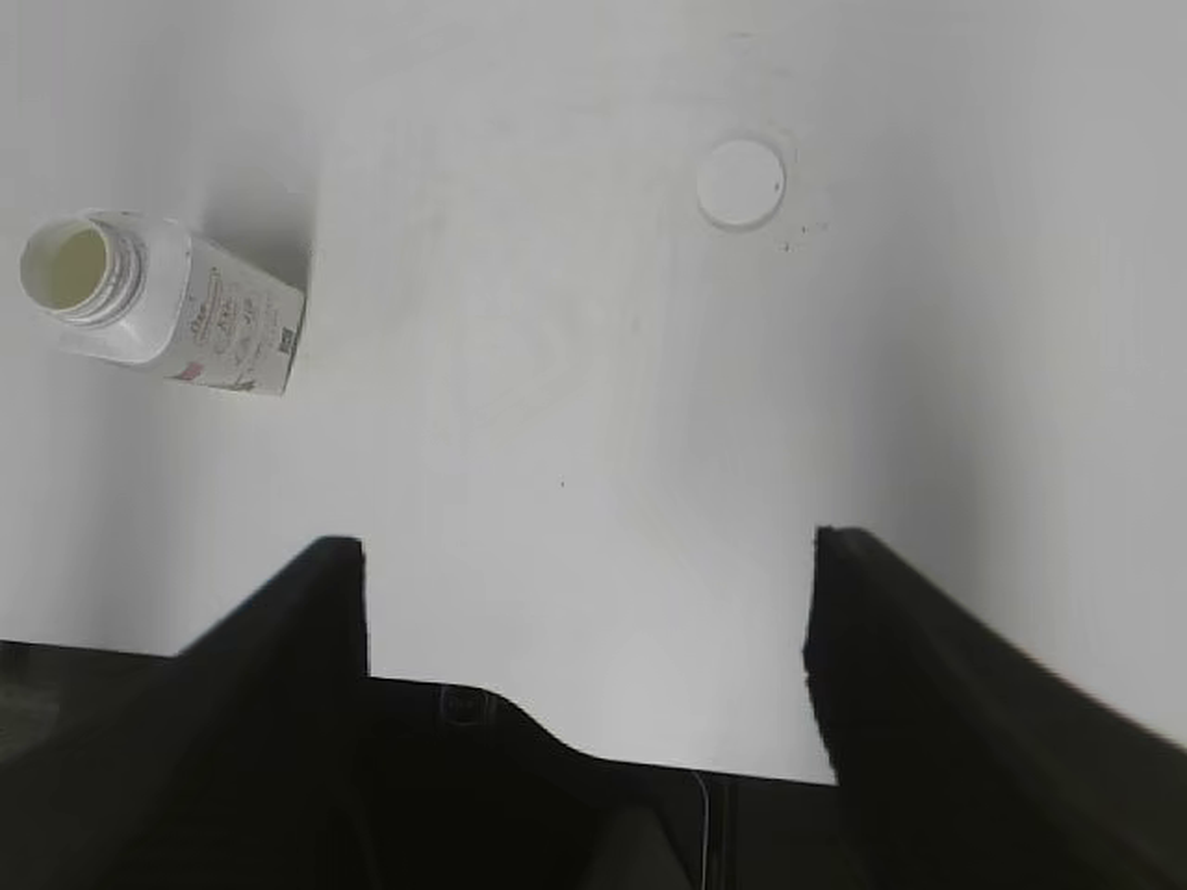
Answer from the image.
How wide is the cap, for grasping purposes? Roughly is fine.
4 cm
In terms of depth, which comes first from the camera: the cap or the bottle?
the bottle
